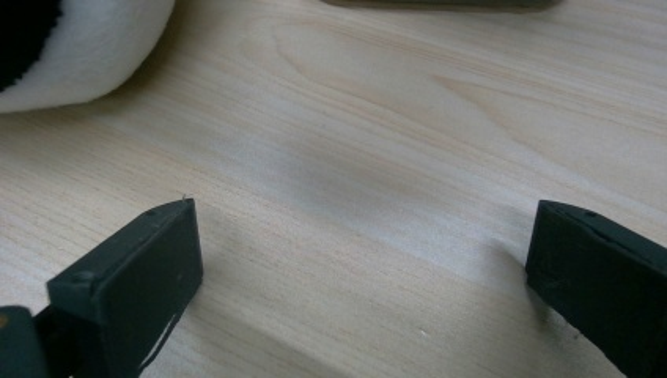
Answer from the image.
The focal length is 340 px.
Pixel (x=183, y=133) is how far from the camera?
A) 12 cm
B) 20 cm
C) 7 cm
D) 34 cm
A
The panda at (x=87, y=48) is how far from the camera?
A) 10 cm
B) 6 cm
A
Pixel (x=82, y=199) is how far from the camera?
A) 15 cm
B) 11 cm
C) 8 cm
B
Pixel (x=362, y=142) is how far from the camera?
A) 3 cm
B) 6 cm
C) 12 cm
C
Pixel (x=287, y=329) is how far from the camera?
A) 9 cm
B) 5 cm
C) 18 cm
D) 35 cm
A
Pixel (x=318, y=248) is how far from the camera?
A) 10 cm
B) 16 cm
A
